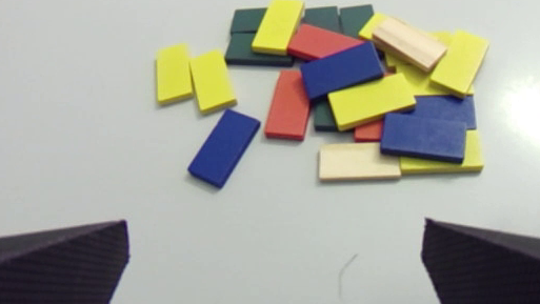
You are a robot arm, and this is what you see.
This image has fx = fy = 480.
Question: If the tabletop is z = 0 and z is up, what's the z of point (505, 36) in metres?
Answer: 0.000 m

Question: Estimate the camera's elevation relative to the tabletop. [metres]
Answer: 0.215 m

